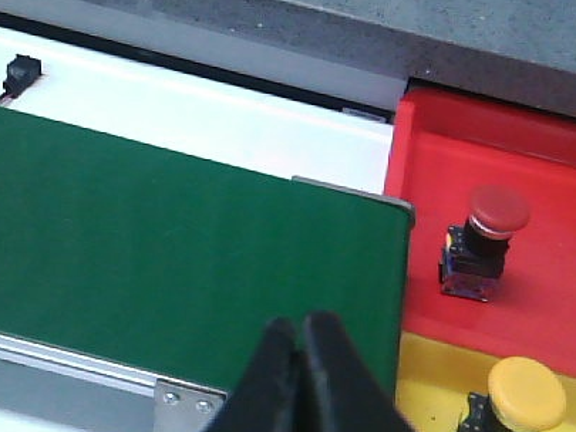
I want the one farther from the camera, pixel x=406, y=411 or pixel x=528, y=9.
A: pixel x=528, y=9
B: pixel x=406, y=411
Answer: A: pixel x=528, y=9
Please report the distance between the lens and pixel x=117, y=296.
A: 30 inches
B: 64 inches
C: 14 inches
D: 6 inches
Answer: C: 14 inches
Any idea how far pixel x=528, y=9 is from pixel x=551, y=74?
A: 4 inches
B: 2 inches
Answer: A: 4 inches
